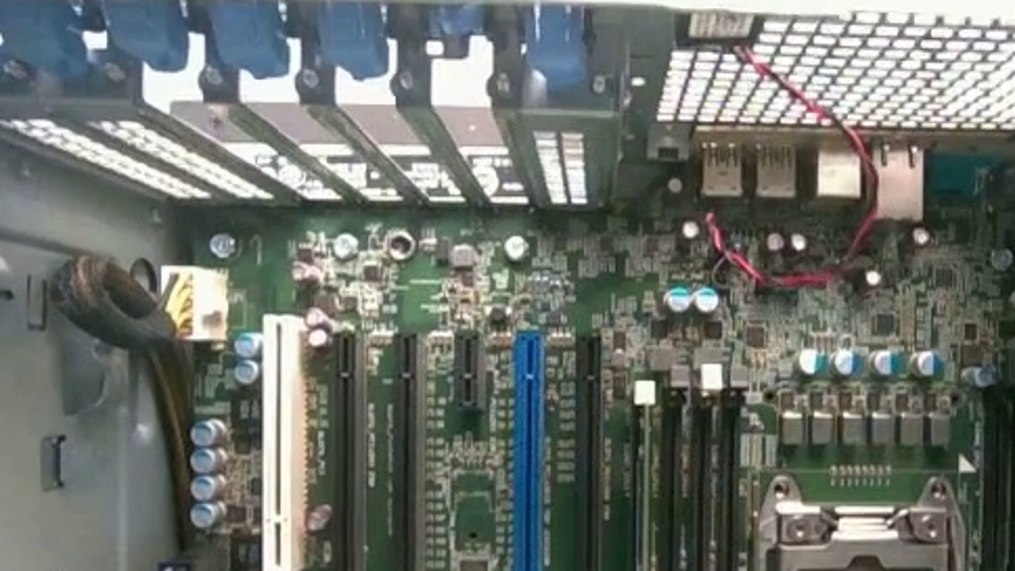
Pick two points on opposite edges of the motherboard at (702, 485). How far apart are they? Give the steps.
Physical span ≈ 27.5 cm
Edges: (199, 534), (984, 459)
Apparent span = √((984 - 199)² + (534 - 459)²) = 789 px
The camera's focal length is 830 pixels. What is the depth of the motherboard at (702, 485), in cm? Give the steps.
Depth = focal length · physical span / apparent span = 830 · 27.5 / 789 = 28.9 cm
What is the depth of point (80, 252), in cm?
23.1
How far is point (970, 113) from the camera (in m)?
0.24
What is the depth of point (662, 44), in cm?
18.9
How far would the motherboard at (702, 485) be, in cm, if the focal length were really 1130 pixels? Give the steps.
Depth = focal length · physical span / apparent span = 1130 · 27.5 / 789 = 39.4 cm
